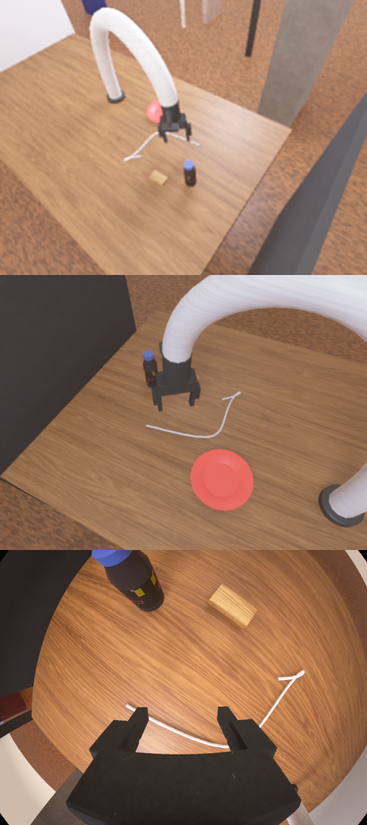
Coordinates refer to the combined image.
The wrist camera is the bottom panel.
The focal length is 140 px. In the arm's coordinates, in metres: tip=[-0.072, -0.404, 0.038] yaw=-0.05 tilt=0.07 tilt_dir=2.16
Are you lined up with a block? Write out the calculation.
Block: at (232, 605)
Spot straight below the gripper: (184, 699)
Gap right in the picture ≈ 0.066 m
Gap up in the picture ≈ 0.131 m
Picture right, in the arm's axes = (cos(yaw), sin(yaw)) = (cos(-0.05), sin(-0.05)) = (0.999, -0.050)
Picture up, in the arm's axes = (-sin(yaw), cos(yaw)) = (0.050, 0.999)
Move = gap right × picture right + gap up × picture up = 0.066 × (0.999, -0.050) + 0.131 × (0.050, 0.999) = (0.072, 0.128) m
Goal = tip + move = (-0.072, -0.404) + (0.072, 0.128) = (0.000, -0.276) m
Length of the move = √(0.072² + 0.128²) = 0.147 m
Lined up (within 0.02 m)? 0.147 ≥ 0.02, so no
